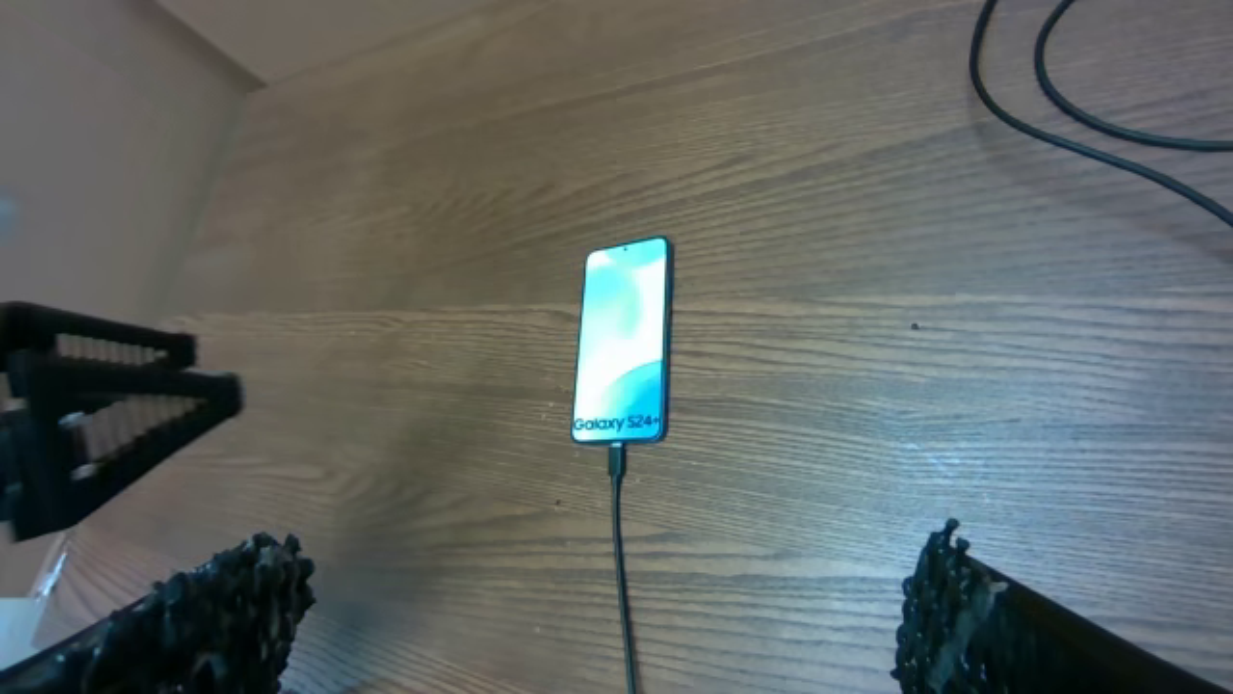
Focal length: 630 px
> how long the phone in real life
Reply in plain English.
Around 156 mm, longest side.
